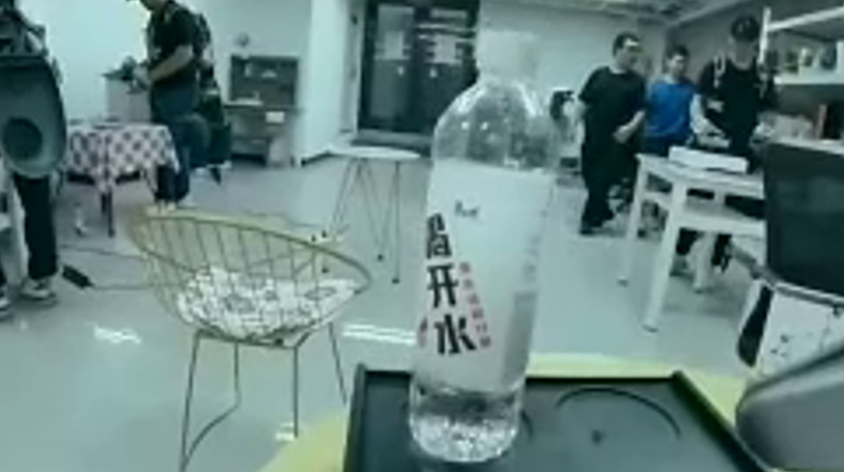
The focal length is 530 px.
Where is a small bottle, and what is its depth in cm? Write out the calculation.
Position in the image: (488, 197)
Endpoints: (427, 242), (538, 253)
Size in pixels = √((538 - 427)² + (253 - 242)²) = 112 px
Actual size ≈ 5.3 cm
Depth = focal length · actual size / size in pixels = 530 · 5.3 / 112 = 25.1 cm
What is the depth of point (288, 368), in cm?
184.9
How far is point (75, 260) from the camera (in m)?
2.493
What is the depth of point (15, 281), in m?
2.087
